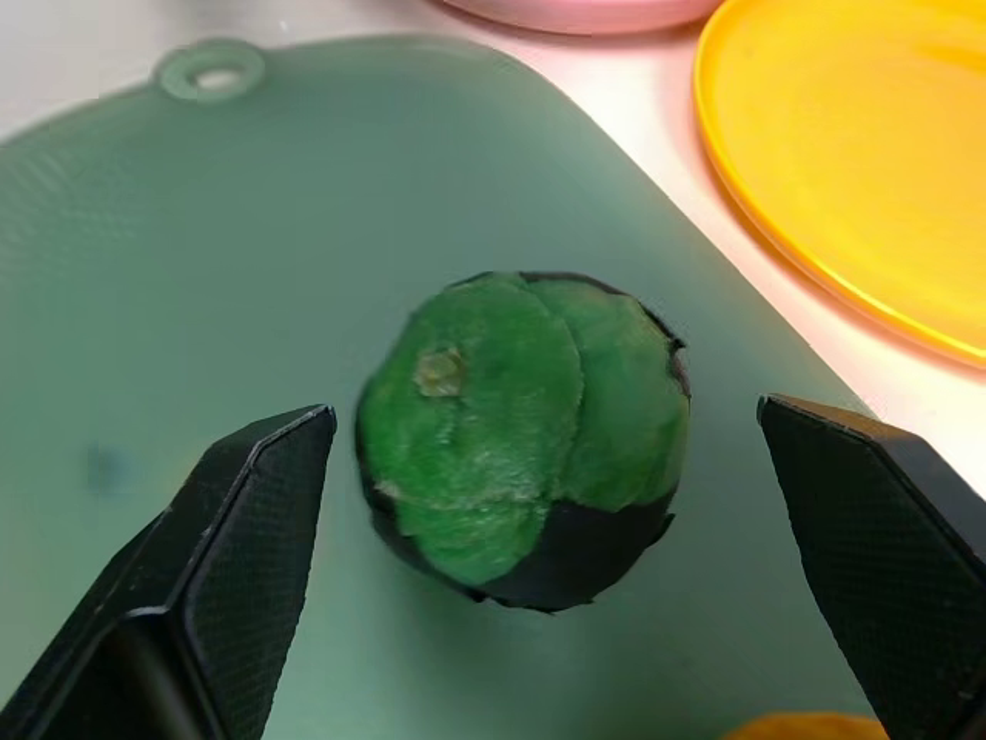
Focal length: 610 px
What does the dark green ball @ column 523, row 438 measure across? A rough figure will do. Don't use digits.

Six centimetres.

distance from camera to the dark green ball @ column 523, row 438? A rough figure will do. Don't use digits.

Nine centimetres.

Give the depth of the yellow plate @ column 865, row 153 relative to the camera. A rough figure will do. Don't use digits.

Twenty-one centimetres.

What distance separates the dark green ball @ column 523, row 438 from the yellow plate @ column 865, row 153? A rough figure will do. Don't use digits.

Nineteen centimetres.

